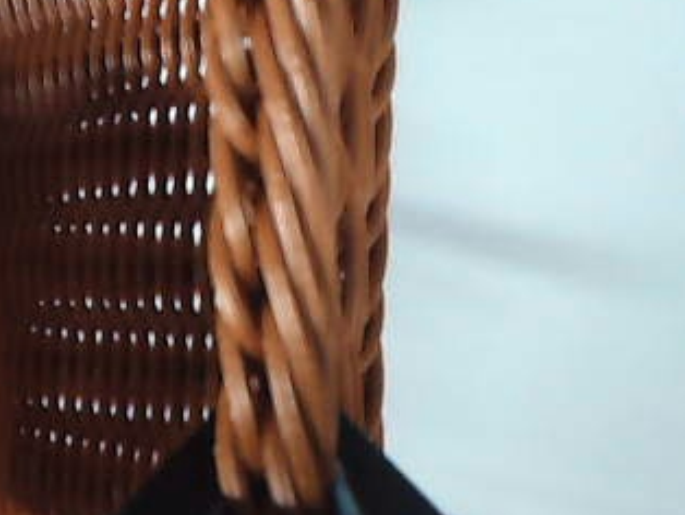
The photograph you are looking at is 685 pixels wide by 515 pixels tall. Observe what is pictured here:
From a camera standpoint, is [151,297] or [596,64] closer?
[151,297]

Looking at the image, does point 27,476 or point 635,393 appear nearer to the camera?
point 27,476

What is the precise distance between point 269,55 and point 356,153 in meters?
0.019

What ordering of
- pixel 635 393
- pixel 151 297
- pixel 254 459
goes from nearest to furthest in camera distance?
pixel 254 459
pixel 151 297
pixel 635 393

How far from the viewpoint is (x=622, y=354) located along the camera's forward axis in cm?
27.5

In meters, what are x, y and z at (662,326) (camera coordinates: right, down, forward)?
(0.085, 0.018, 0.271)

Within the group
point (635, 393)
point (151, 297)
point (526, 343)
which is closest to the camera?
point (151, 297)

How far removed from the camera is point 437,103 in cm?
33.0

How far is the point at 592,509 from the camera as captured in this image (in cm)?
27.2

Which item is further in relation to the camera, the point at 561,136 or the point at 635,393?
the point at 561,136

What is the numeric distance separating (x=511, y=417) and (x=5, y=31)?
17.5cm

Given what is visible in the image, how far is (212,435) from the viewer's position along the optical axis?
118mm

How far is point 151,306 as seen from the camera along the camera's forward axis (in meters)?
0.200

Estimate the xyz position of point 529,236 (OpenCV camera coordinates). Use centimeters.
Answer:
(5.6, -0.6, 29.9)

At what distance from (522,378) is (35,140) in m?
0.154

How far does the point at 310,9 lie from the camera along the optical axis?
0.342ft

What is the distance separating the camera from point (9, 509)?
0.215m

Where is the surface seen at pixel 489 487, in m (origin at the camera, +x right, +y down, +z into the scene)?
(0.043, 0.067, 0.291)

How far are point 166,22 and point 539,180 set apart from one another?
14.2 centimetres

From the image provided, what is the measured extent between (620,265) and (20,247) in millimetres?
163

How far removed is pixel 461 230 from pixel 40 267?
14.3 centimetres

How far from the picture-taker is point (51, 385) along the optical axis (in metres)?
0.215

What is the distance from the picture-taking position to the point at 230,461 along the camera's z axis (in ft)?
0.349
